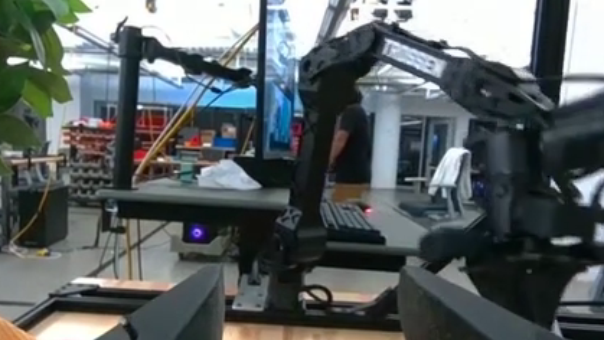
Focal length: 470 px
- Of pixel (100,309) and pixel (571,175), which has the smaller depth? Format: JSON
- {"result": "pixel (571,175)"}
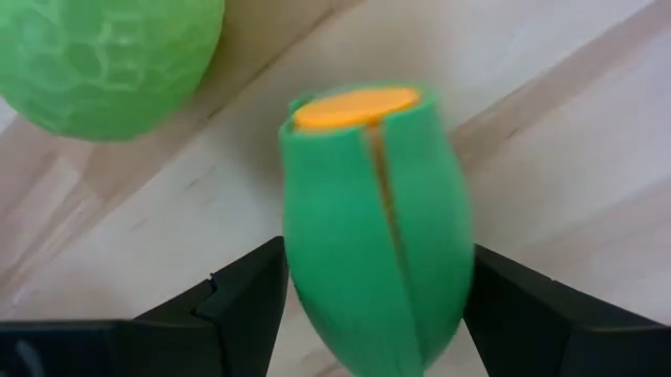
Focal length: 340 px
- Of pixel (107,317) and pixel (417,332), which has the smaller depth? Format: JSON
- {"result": "pixel (417,332)"}
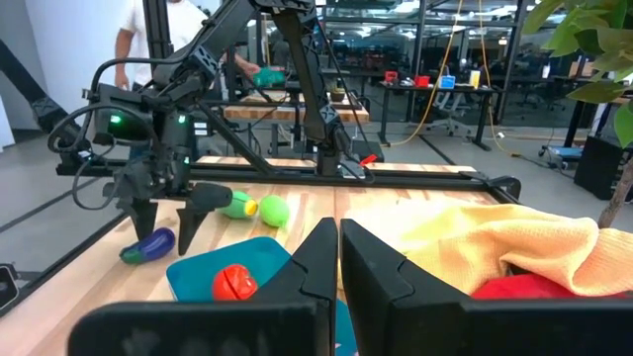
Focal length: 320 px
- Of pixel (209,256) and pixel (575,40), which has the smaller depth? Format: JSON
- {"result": "pixel (575,40)"}
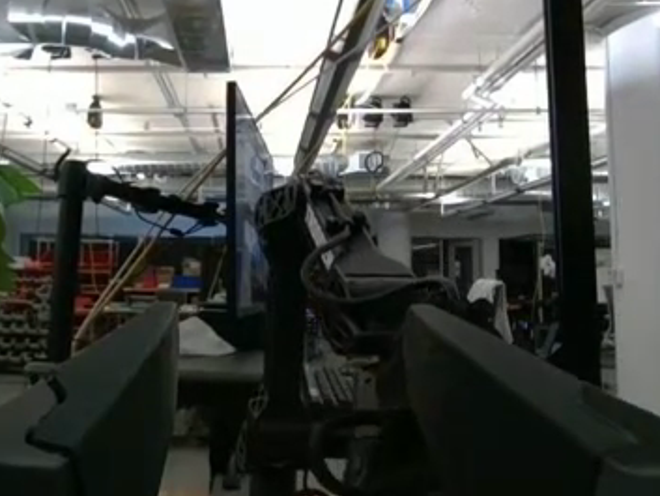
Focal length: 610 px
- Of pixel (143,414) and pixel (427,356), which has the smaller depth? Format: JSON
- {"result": "pixel (143,414)"}
